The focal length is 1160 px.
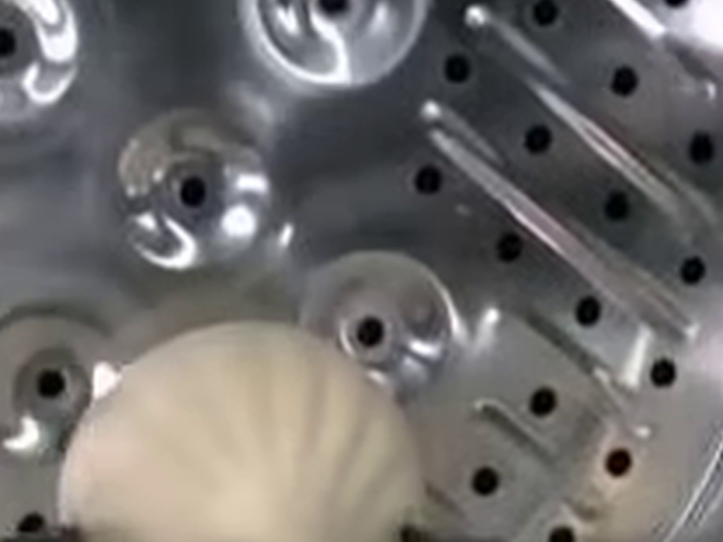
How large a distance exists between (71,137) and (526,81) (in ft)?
0.336

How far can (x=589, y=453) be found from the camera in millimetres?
278

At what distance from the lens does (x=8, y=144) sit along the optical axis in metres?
0.235

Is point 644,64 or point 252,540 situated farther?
point 644,64

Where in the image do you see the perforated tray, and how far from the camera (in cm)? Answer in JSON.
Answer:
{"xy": [210, 165], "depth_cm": 24.8}

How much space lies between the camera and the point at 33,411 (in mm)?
240

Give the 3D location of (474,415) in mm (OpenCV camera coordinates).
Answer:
(25, 33, 270)

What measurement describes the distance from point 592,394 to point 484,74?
0.255 feet

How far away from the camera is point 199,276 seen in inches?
9.79

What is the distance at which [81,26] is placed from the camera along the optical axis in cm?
23.7

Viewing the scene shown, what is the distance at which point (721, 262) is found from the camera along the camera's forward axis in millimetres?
280

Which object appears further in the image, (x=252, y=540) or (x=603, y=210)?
(x=603, y=210)

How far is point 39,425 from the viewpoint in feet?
0.790

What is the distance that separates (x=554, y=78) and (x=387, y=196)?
4.7cm

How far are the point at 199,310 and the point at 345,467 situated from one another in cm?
4.6

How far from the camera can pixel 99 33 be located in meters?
0.239

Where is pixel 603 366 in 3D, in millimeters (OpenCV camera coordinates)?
(54, 22, 277)
